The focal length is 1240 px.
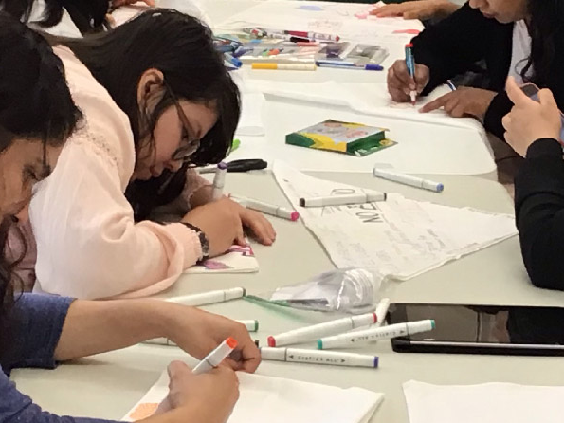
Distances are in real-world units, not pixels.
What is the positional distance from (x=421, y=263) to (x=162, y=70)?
456mm

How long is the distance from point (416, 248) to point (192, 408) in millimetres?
649

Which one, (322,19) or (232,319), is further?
(322,19)

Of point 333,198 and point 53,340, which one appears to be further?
point 333,198

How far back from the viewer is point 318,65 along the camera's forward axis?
2915 millimetres

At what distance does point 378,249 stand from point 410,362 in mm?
356

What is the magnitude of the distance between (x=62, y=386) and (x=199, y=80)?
505 millimetres

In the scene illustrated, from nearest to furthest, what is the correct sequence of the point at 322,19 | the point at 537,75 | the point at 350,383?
the point at 350,383 → the point at 537,75 → the point at 322,19

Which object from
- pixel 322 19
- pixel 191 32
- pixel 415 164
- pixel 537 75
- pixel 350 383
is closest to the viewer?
pixel 350 383

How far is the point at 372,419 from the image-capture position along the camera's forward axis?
4.39 ft

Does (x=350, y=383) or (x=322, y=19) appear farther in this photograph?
(x=322, y=19)

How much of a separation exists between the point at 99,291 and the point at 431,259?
0.49 metres

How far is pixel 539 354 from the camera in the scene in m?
1.49

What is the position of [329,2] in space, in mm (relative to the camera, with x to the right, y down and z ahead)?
(141, -620, 3656)

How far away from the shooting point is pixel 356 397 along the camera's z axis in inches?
53.9

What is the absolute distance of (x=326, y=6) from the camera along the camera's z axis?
3.51 metres

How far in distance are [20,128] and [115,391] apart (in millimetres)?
393

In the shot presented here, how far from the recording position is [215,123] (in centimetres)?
174

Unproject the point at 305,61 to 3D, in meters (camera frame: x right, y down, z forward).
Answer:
(0.06, -0.35, 2.88)

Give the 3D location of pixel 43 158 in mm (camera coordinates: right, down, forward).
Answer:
(-220, -48, 1141)

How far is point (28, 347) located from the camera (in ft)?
4.68

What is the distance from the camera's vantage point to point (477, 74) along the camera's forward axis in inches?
125

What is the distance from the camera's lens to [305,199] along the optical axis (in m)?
2.00
